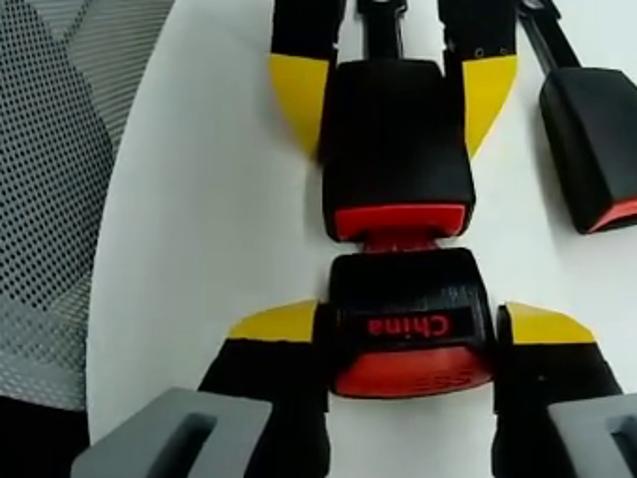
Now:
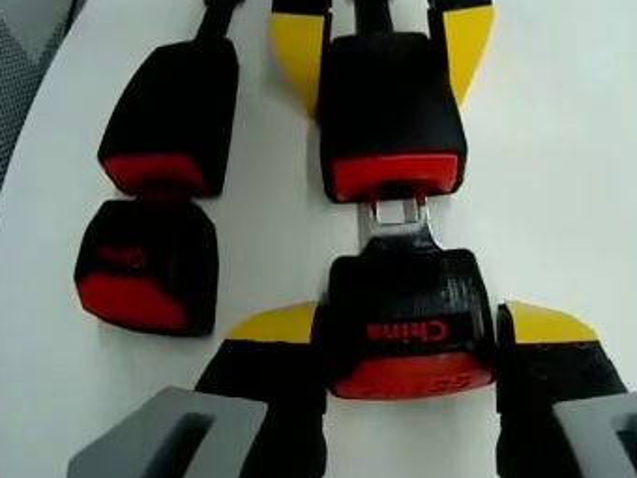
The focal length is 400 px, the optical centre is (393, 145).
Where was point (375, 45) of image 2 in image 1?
moved
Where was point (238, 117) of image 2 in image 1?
hidden
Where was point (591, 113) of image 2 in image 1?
out of view
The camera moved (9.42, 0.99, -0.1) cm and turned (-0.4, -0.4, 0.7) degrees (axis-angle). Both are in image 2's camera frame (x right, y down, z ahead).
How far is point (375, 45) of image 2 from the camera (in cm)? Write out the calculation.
Match in image 1: it moved, so can't triangulate
Depth by eye ≈ 15.6 cm
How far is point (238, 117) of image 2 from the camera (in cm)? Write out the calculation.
Match in image 1: hidden, so can't triangulate
Depth by eye ≈ 17.0 cm
